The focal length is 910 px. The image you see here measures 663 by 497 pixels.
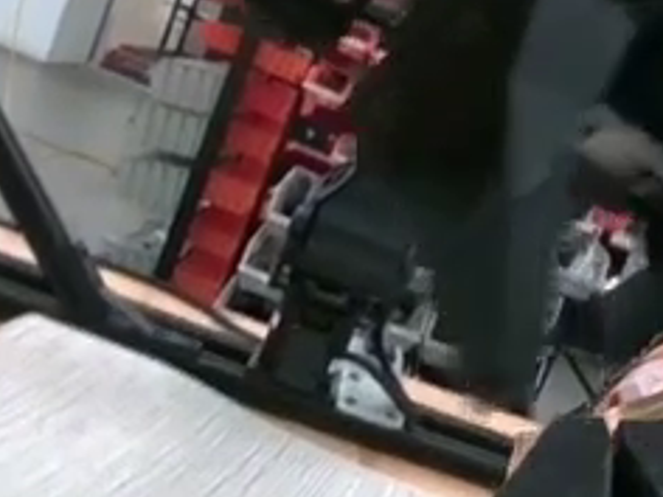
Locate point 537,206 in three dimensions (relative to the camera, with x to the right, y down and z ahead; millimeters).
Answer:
(36, -7, 153)

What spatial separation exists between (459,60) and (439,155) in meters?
0.02

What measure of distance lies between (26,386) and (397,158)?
435 mm

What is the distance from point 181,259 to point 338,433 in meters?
2.12

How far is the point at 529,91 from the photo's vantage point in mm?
157

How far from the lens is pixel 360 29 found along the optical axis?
0.20m

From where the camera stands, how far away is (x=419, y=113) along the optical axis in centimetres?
17.5

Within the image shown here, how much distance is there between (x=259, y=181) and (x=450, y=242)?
245.8 centimetres

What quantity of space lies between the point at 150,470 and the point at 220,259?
217.2cm

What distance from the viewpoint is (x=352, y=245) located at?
61.7cm

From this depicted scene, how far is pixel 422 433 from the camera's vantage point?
650mm

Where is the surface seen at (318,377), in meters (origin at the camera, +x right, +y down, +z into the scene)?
(-0.006, 0.091, 0.650)

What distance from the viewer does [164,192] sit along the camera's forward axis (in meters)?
2.80

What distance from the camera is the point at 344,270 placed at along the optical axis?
0.62 m

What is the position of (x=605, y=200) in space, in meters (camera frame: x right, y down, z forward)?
(0.064, -0.011, 0.203)

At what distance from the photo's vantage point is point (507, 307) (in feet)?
0.48

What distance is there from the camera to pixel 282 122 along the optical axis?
8.390ft
